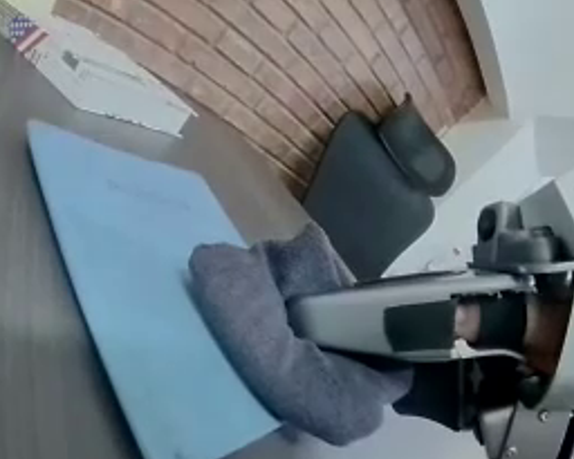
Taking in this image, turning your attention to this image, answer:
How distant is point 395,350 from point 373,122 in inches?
37.40

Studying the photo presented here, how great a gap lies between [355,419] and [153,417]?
9.1 cm

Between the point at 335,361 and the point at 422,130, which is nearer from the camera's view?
the point at 335,361

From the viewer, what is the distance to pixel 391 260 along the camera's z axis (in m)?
1.20

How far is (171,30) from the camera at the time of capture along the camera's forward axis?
66.1 cm

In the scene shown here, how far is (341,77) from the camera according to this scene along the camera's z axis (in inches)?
37.08

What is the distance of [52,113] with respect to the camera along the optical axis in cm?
23.0

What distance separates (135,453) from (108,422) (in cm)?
1.4

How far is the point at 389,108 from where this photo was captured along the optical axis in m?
1.09

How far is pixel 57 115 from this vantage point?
0.23 meters

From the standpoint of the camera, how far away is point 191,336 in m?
0.14

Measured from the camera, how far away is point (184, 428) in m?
0.10

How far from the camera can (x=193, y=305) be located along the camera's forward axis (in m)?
0.16

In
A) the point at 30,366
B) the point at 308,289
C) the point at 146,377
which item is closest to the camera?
the point at 30,366

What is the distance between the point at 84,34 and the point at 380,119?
0.81m

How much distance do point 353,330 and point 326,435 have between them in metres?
0.05

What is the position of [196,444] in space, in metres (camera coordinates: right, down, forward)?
(-0.028, 0.072, 0.095)

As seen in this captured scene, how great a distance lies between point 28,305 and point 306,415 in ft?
0.40

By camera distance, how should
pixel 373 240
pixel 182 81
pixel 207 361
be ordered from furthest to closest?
pixel 373 240 → pixel 182 81 → pixel 207 361

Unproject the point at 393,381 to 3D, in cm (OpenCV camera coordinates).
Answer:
(5.3, 6.8, 15.0)

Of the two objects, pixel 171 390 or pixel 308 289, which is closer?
pixel 171 390

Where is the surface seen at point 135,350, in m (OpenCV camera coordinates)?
(-0.054, 0.042, 0.108)

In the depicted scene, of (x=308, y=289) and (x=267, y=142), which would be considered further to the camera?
(x=267, y=142)
